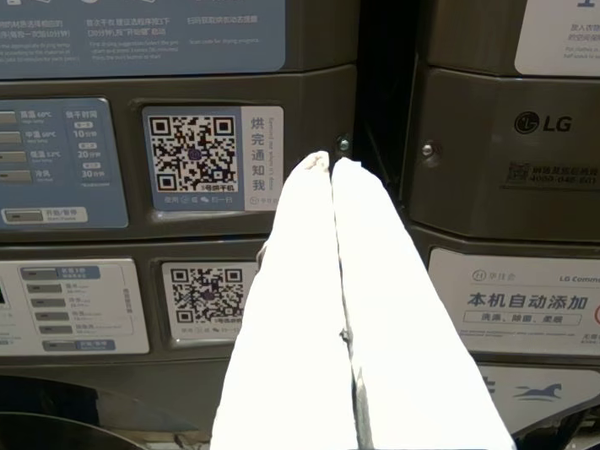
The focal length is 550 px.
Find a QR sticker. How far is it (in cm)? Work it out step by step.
Pixel: (195, 140)
Edges: (152, 154), (236, 154)
Span in the image = 236 - 152 = 84 px
Actual span ≈ 6.2 cm
Depth = focal length * actual span / span in the image = 550 * 6.2 / 84 = 40.6 cm
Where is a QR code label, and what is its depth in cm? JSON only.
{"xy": [206, 290], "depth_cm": 47.8}
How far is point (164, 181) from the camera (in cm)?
42.0
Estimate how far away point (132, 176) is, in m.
0.415
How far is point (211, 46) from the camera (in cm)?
36.7
